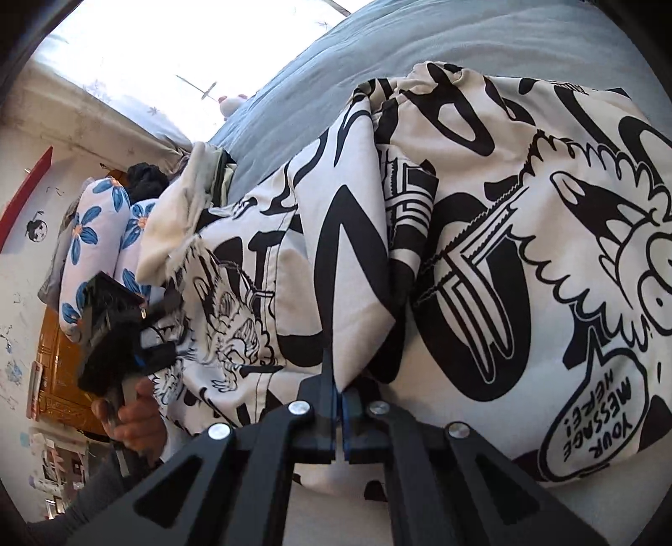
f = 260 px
Let me know the depth of the spot at (519, 228). Measure in centimetres.
Answer:
10.0 cm.
Let me know the depth of the spot at (134, 287). Measure in centimetres.
Answer:
69.8 cm.
Let me know the depth of the spot at (256, 160). Measure in centimetres.
Answer:
39.3 cm.
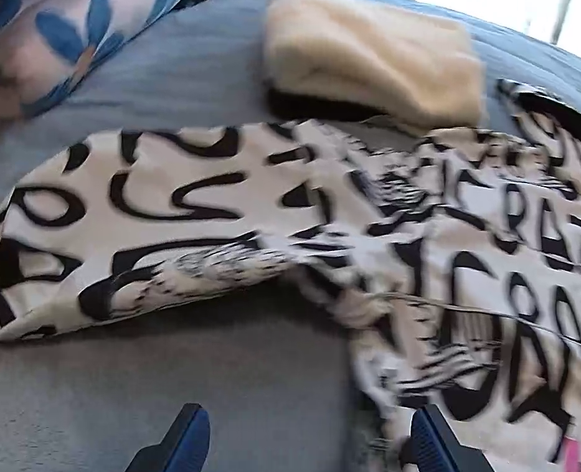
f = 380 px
Let me know the depth of the spot at (312, 455). Measure in centimetres.
Answer:
18.2 cm.
Let me know the depth of the spot at (258, 251). Measure in centimetres.
Answer:
22.0 cm.
Let me know the depth of the spot at (256, 10). Measure in centimetres.
Answer:
72.9 cm.
